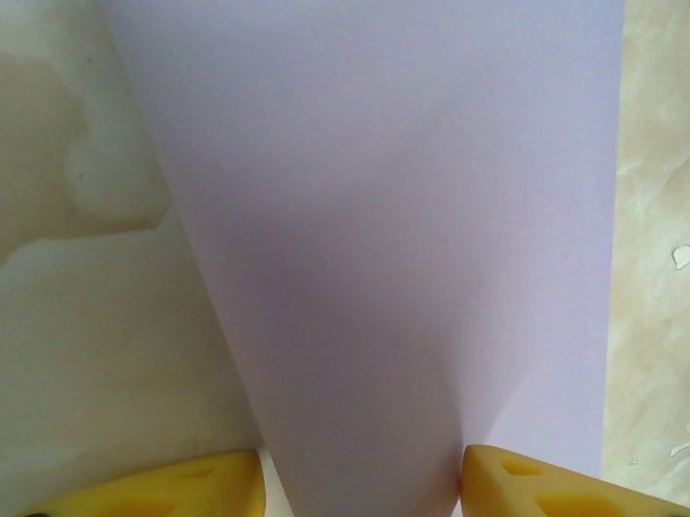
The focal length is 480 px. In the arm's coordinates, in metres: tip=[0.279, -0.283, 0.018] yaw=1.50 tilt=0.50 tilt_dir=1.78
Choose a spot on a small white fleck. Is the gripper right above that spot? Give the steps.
Small white fleck: pixel (684, 254)
Spot straight below the gripper: (355, 464)
Gap right in the picture ≈ 0.104 m
Gap up in the picture ≈ 0.031 m
Picture right, in the arm's axes = (cos(yaw), sin(yaw)) = (cos(1.50), sin(1.50)) = (0.071, 0.997)
Picture up, in the arm's axes = (-sin(yaw), cos(yaw)) = (-0.997, 0.071)
Move = gap right · picture right + gap up · picture up = 0.104 · (0.071, 0.997) + 0.031 · (-0.997, 0.071) = (-0.024, 0.106) m
Target = tip + move = (0.279, -0.283) + (-0.024, 0.106) = (0.255, -0.177) m
Length of the move = √((-0.024)² + 0.106²) = 0.109 m
Lined up (within 0.02 m)? 0.109 ≥ 0.02, so no
